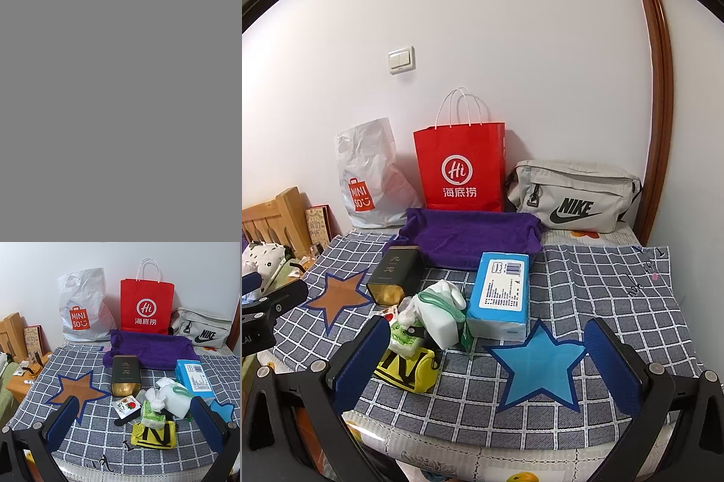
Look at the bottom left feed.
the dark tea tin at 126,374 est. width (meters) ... 0.078
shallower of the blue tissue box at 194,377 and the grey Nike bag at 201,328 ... blue tissue box
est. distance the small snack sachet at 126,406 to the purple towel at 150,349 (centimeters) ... 29.4
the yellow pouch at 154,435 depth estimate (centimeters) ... 26.7
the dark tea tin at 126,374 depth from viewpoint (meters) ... 0.355
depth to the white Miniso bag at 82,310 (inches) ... 18.1
